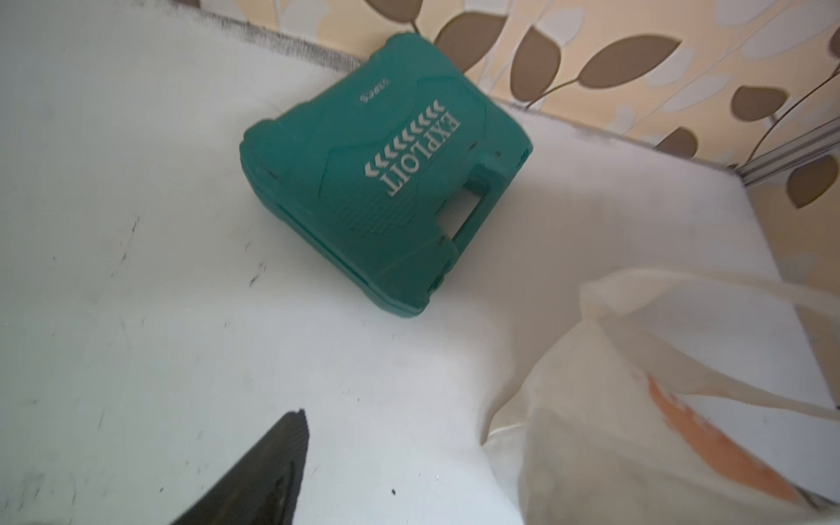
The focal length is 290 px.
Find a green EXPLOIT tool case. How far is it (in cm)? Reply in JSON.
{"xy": [357, 166], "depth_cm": 24.7}
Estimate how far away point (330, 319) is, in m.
0.25
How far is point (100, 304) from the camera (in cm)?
20.9
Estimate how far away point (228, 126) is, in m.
0.28
